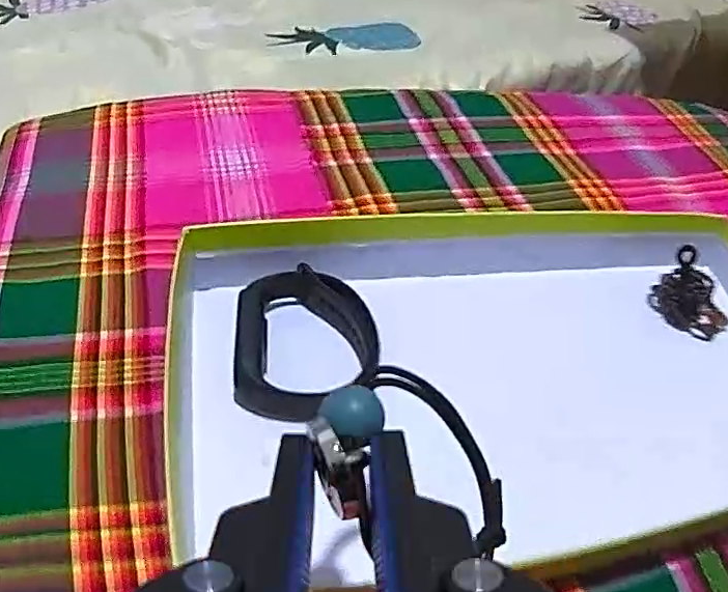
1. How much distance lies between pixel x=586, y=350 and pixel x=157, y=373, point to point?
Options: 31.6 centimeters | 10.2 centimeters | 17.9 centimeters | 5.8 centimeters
17.9 centimeters
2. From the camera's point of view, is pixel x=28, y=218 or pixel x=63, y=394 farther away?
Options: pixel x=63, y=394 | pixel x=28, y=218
pixel x=28, y=218
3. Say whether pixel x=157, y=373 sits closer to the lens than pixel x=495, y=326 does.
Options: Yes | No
Yes
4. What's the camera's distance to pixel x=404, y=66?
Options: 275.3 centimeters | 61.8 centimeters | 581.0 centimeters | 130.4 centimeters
61.8 centimeters
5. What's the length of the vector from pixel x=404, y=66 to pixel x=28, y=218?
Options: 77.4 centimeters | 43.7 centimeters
43.7 centimeters
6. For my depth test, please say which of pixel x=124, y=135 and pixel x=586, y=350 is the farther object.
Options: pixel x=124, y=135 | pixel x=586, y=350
pixel x=124, y=135
